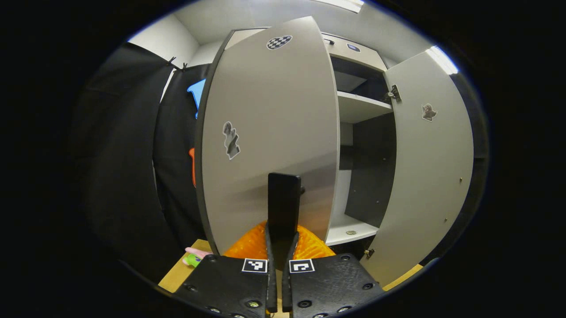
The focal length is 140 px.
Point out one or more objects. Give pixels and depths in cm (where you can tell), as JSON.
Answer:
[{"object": "grey figure sticker", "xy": [231, 140], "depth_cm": 20.5}, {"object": "checkered sticker", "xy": [280, 42]}]

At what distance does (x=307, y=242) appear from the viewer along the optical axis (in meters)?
0.097

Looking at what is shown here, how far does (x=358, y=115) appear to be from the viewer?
0.393 meters

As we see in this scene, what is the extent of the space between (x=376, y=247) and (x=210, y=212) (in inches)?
18.62

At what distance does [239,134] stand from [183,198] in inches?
27.24

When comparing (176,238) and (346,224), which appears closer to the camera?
(346,224)

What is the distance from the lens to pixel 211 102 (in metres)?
0.223

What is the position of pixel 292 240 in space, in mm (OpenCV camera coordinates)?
(10, 76, 103)

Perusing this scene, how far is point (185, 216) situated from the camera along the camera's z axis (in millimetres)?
625

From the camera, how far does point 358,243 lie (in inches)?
15.01

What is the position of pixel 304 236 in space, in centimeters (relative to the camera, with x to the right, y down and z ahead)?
(2.1, 7.7, 10.9)

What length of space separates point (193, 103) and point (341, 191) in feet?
2.911

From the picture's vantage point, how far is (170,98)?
573mm

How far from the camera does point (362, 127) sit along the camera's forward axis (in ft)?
1.498

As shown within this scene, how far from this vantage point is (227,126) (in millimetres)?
207

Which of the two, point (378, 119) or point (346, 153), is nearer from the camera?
point (378, 119)

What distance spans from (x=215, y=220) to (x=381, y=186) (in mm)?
453

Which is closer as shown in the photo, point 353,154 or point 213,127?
point 213,127
